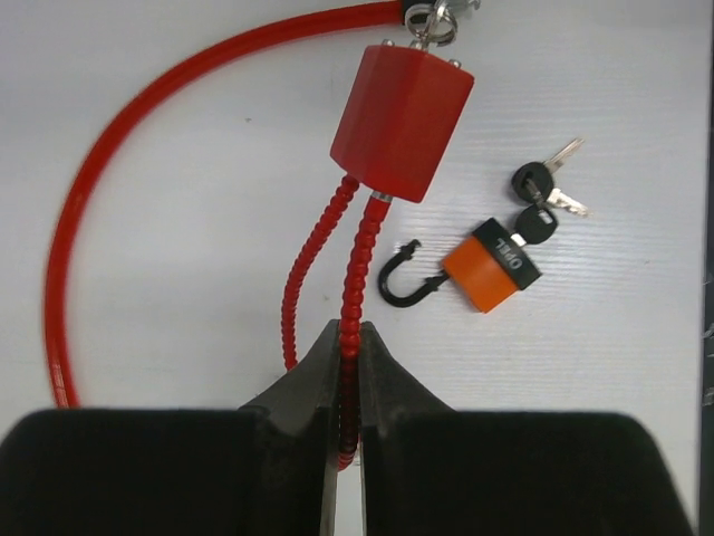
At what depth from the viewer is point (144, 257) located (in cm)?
29.1

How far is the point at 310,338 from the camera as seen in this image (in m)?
0.284

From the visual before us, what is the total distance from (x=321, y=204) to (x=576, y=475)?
263 millimetres

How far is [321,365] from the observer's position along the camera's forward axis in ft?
0.329

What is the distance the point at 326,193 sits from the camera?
28.4 cm

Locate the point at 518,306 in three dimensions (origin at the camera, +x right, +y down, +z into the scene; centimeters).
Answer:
(10.1, 2.0, 27.5)

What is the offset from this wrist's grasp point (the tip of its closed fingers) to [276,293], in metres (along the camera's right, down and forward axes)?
(-0.051, -0.006, 0.137)

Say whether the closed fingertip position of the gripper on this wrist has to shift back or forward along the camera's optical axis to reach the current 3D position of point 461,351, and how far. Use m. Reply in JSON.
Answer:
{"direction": "forward", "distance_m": 0.128}

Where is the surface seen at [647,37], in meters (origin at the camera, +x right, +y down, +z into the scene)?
(0.182, -0.150, 0.271)

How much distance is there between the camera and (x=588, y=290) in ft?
0.895

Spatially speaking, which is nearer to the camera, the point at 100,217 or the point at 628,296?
the point at 628,296

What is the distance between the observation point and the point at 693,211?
0.269 m

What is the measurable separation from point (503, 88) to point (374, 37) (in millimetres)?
90

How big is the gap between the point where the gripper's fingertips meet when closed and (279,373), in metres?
0.152

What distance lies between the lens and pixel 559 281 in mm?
274

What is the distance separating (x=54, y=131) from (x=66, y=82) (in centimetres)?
3.5

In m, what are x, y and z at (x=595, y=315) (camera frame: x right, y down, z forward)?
(0.149, 0.026, 0.272)

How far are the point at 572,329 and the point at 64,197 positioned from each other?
35.0 cm

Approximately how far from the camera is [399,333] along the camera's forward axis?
0.918 ft

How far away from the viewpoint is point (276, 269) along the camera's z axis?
0.936ft

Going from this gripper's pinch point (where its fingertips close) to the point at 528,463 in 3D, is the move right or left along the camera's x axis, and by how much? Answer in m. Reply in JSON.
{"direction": "right", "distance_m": 0.016}

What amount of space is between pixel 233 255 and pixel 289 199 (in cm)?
5.2

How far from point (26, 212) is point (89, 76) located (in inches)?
4.09

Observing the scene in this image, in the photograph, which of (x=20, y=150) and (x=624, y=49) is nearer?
(x=624, y=49)
